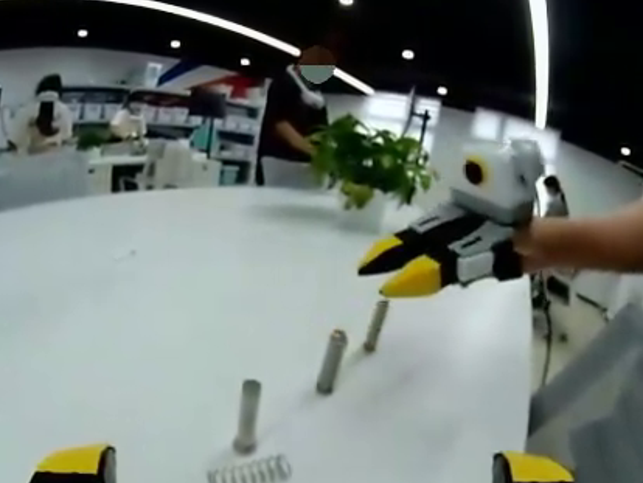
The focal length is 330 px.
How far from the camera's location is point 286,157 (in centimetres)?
154.3

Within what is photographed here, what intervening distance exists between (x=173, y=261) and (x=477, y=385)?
1.497 feet

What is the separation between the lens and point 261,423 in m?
0.212

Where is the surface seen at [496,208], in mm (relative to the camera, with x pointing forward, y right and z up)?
(263, 153, 34)

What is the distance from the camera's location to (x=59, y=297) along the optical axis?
0.306 metres

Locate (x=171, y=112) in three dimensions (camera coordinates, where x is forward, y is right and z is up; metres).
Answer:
(4.361, -2.202, 2.034)

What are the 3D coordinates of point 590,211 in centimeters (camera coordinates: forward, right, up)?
(341.3, 367.7, 60.9)

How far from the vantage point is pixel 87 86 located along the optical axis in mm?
3341

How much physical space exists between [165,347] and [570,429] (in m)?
0.422

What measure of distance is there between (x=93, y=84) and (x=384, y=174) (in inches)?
182.42

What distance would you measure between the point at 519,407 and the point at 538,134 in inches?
193.01

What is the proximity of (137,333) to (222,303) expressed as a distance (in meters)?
0.117

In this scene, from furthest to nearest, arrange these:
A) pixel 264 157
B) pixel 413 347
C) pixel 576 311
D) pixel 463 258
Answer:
pixel 576 311 > pixel 264 157 > pixel 413 347 > pixel 463 258

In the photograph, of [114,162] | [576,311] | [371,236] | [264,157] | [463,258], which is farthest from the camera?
[576,311]

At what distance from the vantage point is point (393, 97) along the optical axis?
493.2 cm

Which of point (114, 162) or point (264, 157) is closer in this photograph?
point (264, 157)

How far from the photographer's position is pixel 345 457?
0.192 metres

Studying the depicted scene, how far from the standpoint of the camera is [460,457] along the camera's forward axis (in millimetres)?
201

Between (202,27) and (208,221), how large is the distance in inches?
197.76

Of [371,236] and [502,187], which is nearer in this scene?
[502,187]

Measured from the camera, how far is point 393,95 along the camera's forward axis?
193.93 inches

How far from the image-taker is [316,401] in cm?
24.6

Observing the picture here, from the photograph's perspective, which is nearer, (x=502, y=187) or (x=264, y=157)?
(x=502, y=187)
